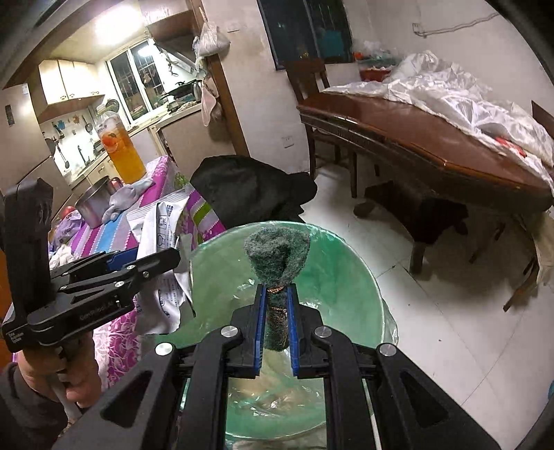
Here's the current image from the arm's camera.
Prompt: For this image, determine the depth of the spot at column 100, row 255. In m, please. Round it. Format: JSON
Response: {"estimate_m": 0.16}

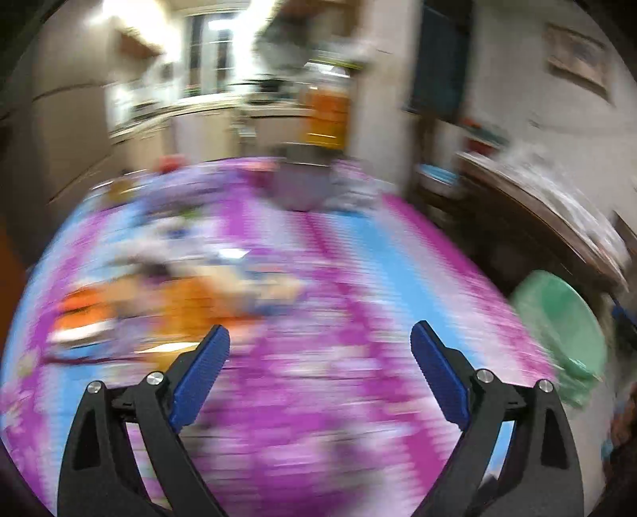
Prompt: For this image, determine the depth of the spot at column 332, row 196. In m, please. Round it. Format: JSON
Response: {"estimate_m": 0.41}

